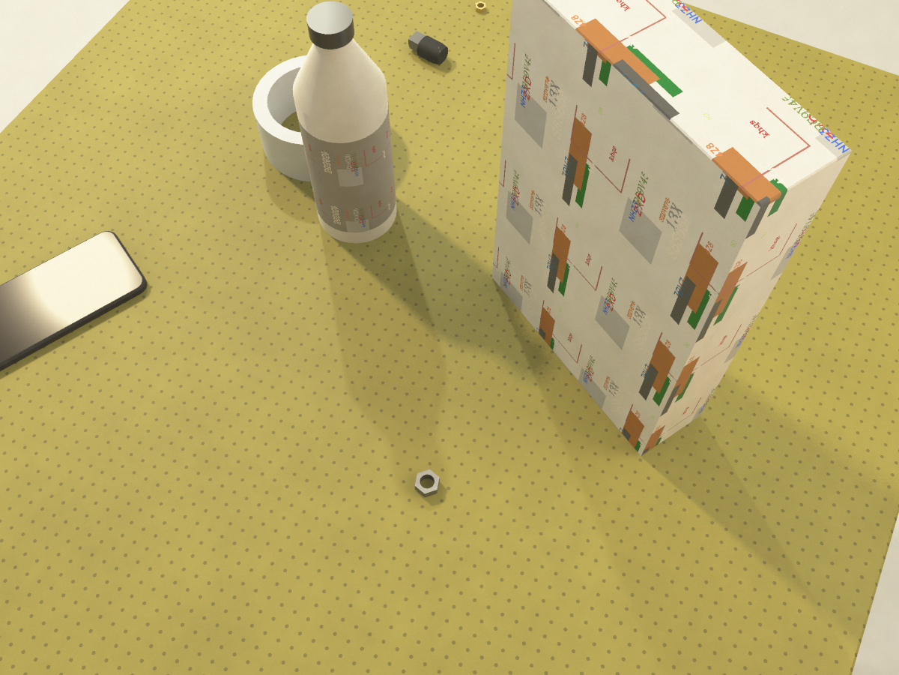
Prompt: Which has more distance from the camera: the point at (766, 71) or the box seen at (647, 199)? Use a full sentence.
Response: Ranking the box seen at (647, 199) and the point at (766, 71) by depth, the farther comes out as the point at (766, 71).

Prompt: Which is the more faraway one, the point at (557, 71) or the nut seen at (424, 476)? Use a full sentence.
Response: As for the point at (557, 71) and the nut seen at (424, 476), the farther away is the nut seen at (424, 476).

Prompt: Figure out whether the plug seen at (428, 48) or the point at (681, 397) is nearer the camera. Use a full sentence.
Response: Checking the point at (681, 397) against the plug seen at (428, 48), the one with less depth is the point at (681, 397).

Prompt: Can you tell how far the bottle seen at (345, 129) is from the camera (centimetres)? Use a full sentence.
Response: Measured from the camera, the bottle seen at (345, 129) is 64.7 cm away.

Prompt: Is the separation between the point at (497, 283) and the camera under 40 cm? True or false?
Response: False

Prompt: How far is the point at (595, 338) from where the picture was taken (centimetres)? Use a full sentence.
Response: The camera sees the point at (595, 338) at a depth of 63.8 cm.

Prompt: What's the z-distance of the point at (288, 88) from the camera (centimetres)? Use a full sentence.
Response: Judging by eye, the point at (288, 88) is 81.0 cm from the camera.

